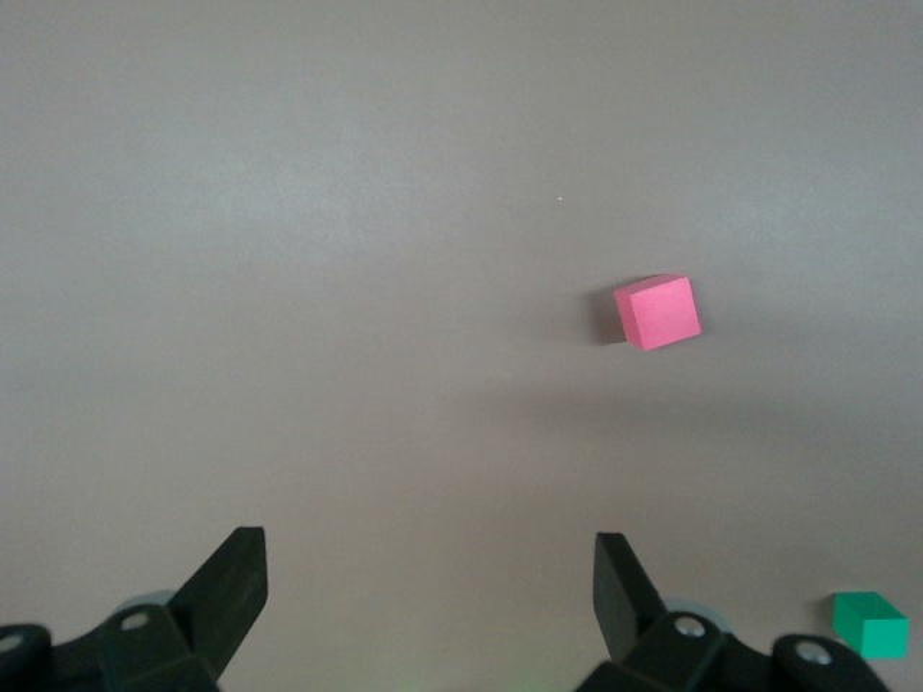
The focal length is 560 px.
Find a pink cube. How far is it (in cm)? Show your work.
Pixel: (658, 313)
Edge pixels: (621, 322), (692, 301)
Span in the image = sqrt((692 - 621)^2 + (322 - 301)^2) = 74 px
Physical span ≈ 7.1 cm
Distance from the camera = focal length * physical span / span in the image = 560 * 7.1 / 74 = 53.7 cm
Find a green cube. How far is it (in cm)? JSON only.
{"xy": [870, 623], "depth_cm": 62.5}
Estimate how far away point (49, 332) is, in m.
0.614
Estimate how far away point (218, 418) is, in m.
0.632
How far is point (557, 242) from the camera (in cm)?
59.5
